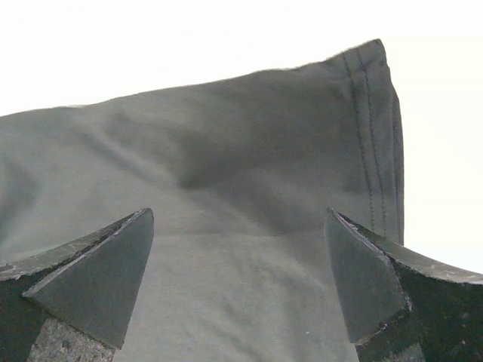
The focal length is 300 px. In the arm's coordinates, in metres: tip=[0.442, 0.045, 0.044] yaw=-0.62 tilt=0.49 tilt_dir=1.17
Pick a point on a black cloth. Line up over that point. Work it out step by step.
Black cloth: at (238, 162)
Going straight down, the gripper lands at: (244, 192)
Error right in the picture ≈ -0.003 m
Error up in the picture ≈ 0.019 m
Picture right, in the arm's axes = (cos(yaw), sin(yaw)) = (cos(-0.62), sin(-0.62)) = (0.814, -0.581)
Picture up, in the arm's axes = (-sin(yaw), cos(yaw)) = (0.581, 0.814)
Move = error right × picture right + error up × picture up = -0.003 × (0.814, -0.581) + 0.019 × (0.581, 0.814) = (0.009, 0.017) m
Goal = tip + move = (0.442, 0.045) + (0.009, 0.017) = (0.451, 0.062) m
Distance to move = √(0.009² + 0.017²) = 0.019 m
Lined up before moving (within 0.02 m)? 0.019 < 0.02, so yes
